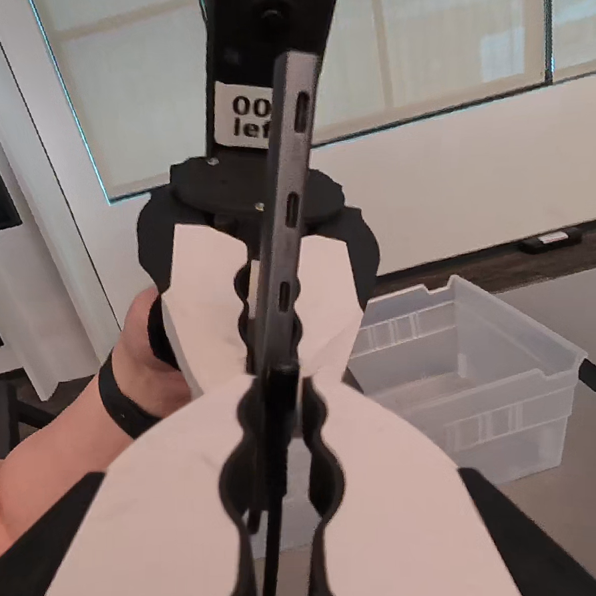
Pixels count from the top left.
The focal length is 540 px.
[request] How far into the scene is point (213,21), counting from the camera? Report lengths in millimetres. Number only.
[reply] 215
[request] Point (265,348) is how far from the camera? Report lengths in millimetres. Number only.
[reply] 133
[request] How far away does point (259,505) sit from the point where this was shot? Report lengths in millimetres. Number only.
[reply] 140
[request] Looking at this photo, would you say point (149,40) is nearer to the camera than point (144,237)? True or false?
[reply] false
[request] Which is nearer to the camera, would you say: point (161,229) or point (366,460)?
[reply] point (366,460)
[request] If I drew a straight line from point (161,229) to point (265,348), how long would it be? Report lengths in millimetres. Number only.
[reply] 92
